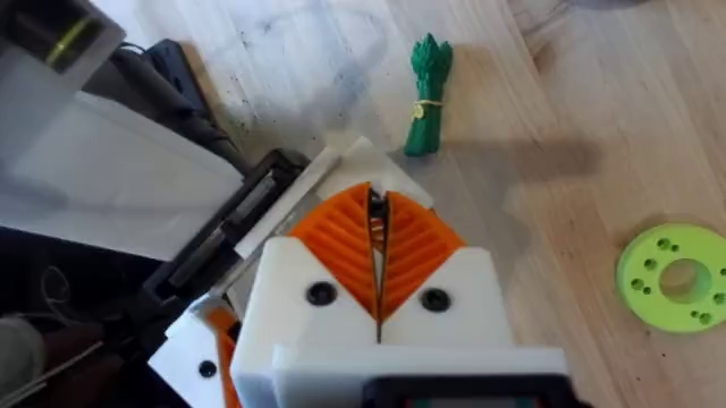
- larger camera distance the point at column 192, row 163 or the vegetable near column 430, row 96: vegetable near column 430, row 96
